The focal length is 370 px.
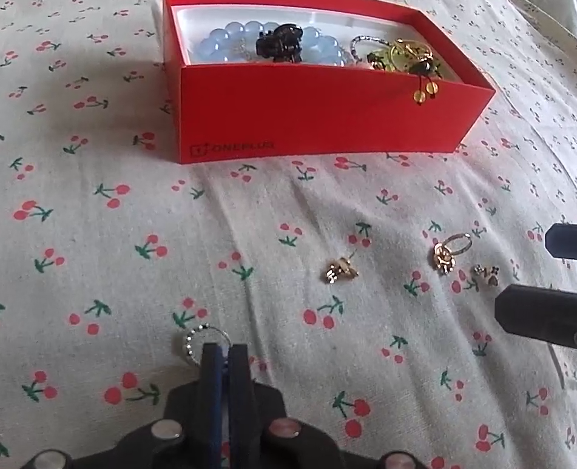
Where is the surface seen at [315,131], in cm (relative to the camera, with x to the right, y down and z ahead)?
(1.4, -5.1, 17.9)

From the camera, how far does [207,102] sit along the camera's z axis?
0.14 metres

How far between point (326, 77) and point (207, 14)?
0.287 feet

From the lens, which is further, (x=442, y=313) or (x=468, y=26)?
(x=468, y=26)

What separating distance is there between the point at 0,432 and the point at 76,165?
0.12 meters

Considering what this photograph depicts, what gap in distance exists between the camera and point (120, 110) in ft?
0.57

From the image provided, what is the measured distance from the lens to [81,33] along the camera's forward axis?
0.685ft

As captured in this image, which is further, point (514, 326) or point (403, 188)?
point (403, 188)

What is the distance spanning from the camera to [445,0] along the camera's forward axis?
1.357ft

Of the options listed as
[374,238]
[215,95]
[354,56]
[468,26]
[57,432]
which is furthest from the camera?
[468,26]

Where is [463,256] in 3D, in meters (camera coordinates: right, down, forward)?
(0.090, 0.009, 0.175)

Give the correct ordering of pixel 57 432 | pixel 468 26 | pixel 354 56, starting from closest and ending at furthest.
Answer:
pixel 57 432 → pixel 354 56 → pixel 468 26

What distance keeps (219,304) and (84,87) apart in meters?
0.15

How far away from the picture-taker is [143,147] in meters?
0.17

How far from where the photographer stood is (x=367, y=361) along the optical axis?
13.4 cm

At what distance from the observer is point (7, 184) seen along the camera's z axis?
0.437ft

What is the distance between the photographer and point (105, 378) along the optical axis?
0.346ft

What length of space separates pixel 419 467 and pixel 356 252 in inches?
4.21

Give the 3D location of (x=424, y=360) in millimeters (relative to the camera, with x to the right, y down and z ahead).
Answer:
(57, 50, 140)

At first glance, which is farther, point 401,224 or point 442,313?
point 401,224

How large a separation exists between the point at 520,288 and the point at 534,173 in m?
0.17

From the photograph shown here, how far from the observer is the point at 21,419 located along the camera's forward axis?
0.09m
